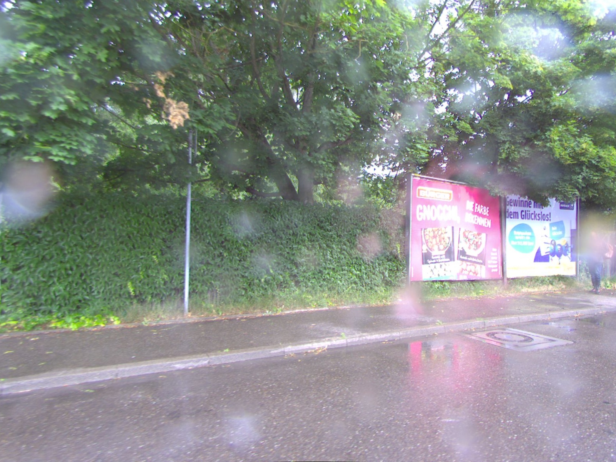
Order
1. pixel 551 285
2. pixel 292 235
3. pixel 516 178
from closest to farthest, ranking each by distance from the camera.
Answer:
1. pixel 292 235
2. pixel 516 178
3. pixel 551 285

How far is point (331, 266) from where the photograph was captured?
28.8 ft

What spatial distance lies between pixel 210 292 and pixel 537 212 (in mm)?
10684

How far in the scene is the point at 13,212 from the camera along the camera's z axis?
613 centimetres

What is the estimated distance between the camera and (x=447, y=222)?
10382 mm

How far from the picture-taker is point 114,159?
845 cm

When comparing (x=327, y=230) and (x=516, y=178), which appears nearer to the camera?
(x=327, y=230)

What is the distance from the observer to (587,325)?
1114 centimetres

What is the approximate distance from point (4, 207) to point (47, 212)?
0.56 meters

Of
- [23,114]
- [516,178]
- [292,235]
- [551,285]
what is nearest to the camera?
[23,114]

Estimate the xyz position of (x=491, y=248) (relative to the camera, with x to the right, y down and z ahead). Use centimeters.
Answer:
(546, 52, 1112)

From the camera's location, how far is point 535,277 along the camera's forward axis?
11837 millimetres

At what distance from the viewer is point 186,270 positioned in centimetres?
715

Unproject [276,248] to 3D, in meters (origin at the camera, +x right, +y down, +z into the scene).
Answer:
(-0.66, 0.35, 8.11)

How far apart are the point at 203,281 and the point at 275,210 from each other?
2.06m

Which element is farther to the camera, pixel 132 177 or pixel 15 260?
pixel 132 177

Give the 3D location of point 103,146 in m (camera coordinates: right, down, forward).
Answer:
(-3.40, -1.36, 6.43)

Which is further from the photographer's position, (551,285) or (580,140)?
(551,285)

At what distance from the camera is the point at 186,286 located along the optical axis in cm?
705

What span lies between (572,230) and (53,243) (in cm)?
1486

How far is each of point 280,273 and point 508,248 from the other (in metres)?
7.53

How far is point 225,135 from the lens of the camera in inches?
290

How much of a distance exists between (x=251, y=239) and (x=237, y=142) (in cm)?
211
